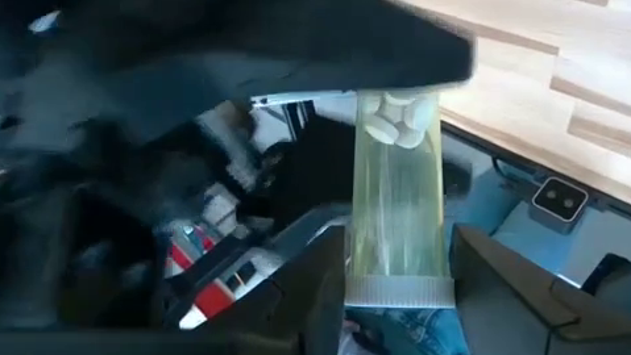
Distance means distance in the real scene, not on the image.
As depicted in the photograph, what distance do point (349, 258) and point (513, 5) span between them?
0.347 metres

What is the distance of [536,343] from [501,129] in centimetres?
44.0

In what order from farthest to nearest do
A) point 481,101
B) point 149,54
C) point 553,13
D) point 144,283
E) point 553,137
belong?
point 481,101
point 553,137
point 553,13
point 144,283
point 149,54

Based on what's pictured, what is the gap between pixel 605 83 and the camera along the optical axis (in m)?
0.336

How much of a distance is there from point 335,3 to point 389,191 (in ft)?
0.158

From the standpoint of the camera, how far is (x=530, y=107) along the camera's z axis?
40.9cm

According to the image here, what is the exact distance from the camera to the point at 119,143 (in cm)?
13.1

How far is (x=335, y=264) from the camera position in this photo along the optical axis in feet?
0.290

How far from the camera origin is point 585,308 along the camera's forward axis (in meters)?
0.060

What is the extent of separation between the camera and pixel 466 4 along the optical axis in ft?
1.278

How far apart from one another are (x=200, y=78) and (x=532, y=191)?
16.70 inches

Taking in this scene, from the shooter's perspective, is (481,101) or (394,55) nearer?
(394,55)

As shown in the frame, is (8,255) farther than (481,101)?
No

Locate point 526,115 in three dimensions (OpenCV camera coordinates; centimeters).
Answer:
(21.6, -6.4, 41.8)

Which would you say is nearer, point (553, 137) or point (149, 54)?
point (149, 54)

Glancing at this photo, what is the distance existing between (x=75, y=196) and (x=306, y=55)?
0.079m

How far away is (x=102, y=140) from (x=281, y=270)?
7.7 centimetres

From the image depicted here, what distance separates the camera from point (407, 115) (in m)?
0.109

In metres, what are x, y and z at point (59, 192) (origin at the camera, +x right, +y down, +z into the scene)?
(-0.070, 0.004, 0.124)

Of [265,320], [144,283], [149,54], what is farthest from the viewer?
[144,283]

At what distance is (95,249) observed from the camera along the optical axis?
0.130 meters

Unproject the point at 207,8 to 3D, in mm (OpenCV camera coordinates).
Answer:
(-26, -42, 107)

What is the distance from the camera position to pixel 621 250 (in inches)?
16.78
